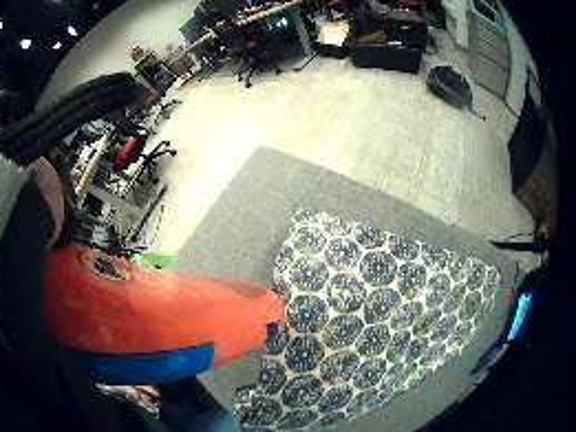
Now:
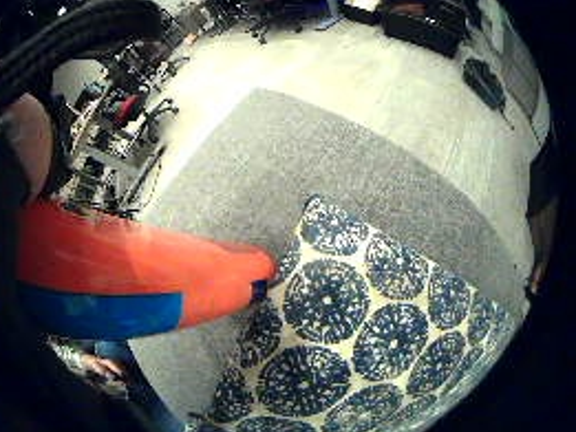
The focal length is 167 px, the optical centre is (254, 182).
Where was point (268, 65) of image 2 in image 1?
[253, 108]
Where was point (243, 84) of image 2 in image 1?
[235, 127]
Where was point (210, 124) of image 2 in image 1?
[209, 164]
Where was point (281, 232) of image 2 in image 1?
[286, 221]
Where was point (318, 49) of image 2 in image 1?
[297, 89]
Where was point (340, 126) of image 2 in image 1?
[309, 166]
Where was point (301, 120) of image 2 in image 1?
[289, 165]
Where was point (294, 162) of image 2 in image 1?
[288, 187]
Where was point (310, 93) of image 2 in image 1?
[293, 131]
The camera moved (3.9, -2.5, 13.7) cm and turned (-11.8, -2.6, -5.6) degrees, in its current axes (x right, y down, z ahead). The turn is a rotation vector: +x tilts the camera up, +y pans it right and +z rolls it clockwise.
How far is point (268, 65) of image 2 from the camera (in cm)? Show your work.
Same point in image 1: (253, 108)
Lens distortion: too large to triangulate
Depth by eye ≈ 118.2 cm
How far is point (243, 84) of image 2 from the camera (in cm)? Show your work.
Same point in image 1: (235, 127)
Lens distortion: too large to triangulate
Depth by eye ≈ 122.0 cm
